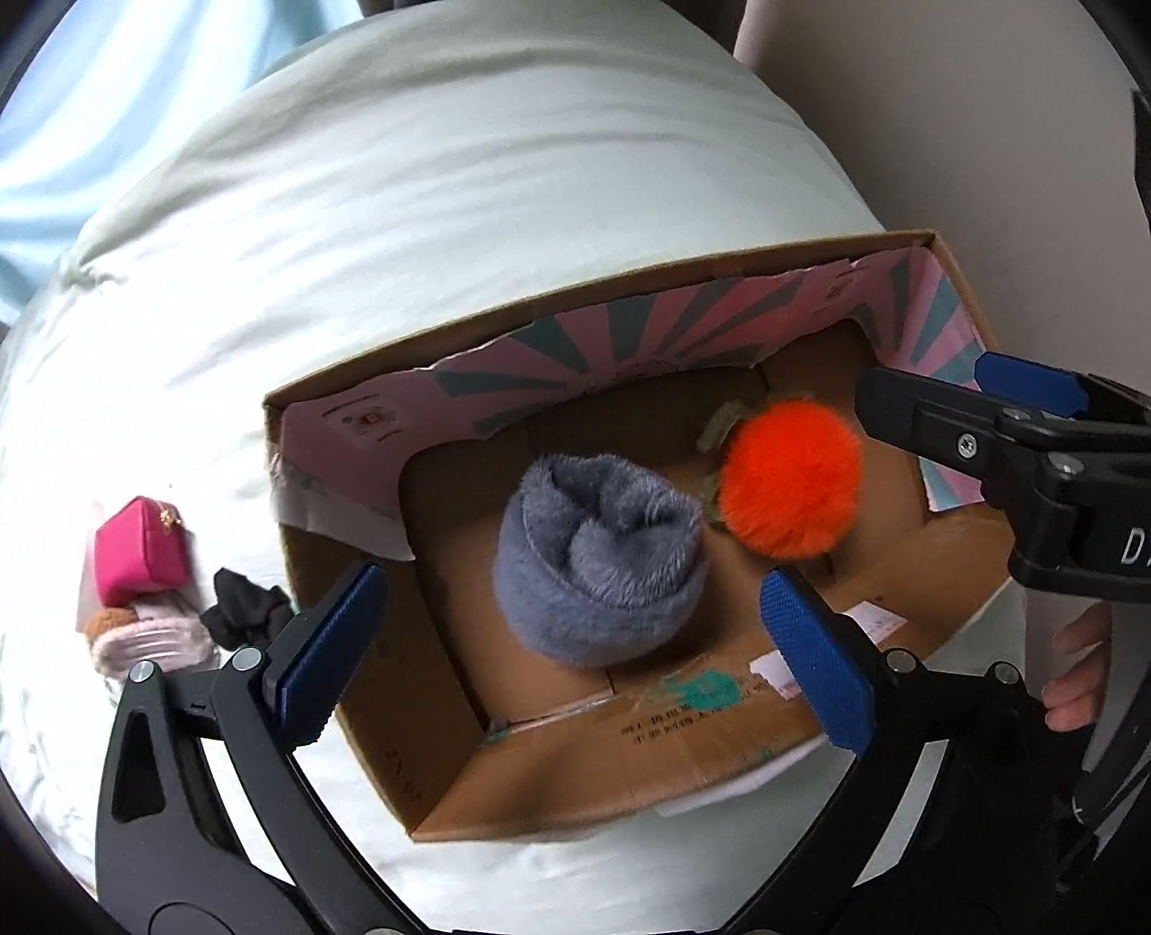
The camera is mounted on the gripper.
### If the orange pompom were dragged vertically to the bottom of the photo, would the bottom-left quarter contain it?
No.

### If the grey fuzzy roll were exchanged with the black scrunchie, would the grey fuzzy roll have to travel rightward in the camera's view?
No.

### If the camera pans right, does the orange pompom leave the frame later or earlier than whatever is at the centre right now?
Later.

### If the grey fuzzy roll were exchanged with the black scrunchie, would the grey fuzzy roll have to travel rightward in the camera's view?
No.

